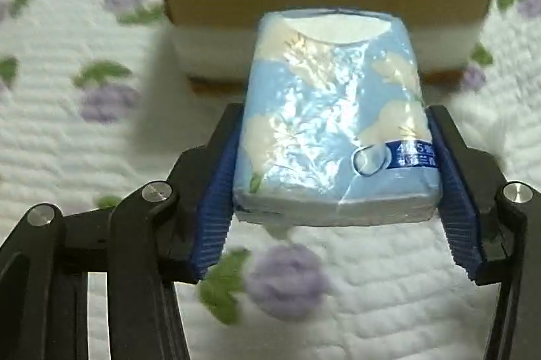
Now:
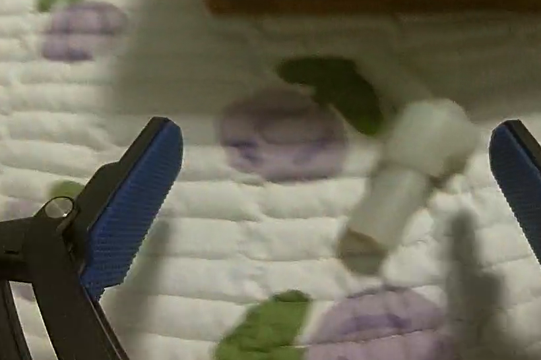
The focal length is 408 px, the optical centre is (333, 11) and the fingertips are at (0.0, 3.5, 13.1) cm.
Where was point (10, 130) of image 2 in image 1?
[62, 165]
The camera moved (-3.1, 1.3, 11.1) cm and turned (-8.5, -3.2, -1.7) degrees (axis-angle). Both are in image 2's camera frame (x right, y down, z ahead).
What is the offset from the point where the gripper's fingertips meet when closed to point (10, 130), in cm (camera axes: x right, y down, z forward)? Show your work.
Same point in image 1: (62, 165)
Lens distortion: large, but it mostly cancels out here
Without the rotation = (62, 165) rotated by (8.5, 3.2, 1.7) degrees = (101, 88)
Parallax in x = 101 - 10 = 91 px
Pixels from centre = 101 - 333 = -232 px
Depth = (focal length × move right - pixels from centre × move ahead) / parallax = (408 × (-3.1) - (-232) × 11.1) / 91 = (-1264.8 - (-2575.2)) / 91 = 1310.4 / 91 = 14.4 cm
Right of the camera ≈ -15.6 cm
Down from the camera ≈ 5.8 cm
Offset = (right, down, depth) - fingertips = (-15.6, 5.8, 14.4) - (0.0, 3.5, 13.1) = (-15.6, 2.3, 1.3) cm
Between the fingers? no
